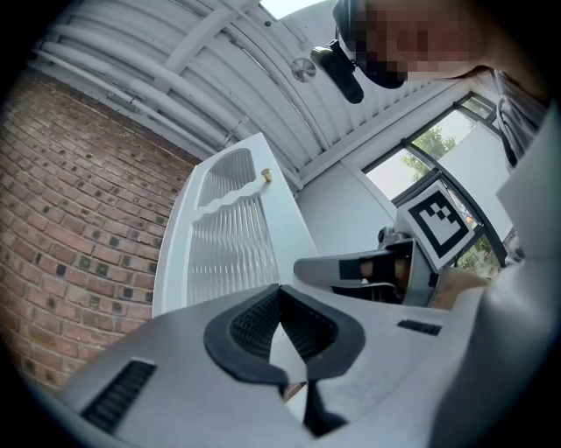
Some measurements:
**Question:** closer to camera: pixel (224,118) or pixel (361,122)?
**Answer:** pixel (224,118)

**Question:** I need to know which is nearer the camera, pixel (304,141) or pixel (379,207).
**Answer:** pixel (379,207)

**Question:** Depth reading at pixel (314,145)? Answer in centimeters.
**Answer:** 162

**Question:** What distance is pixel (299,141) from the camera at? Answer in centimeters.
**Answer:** 152

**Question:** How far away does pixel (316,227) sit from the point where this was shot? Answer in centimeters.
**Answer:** 156

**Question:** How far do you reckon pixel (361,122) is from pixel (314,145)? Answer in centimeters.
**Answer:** 78

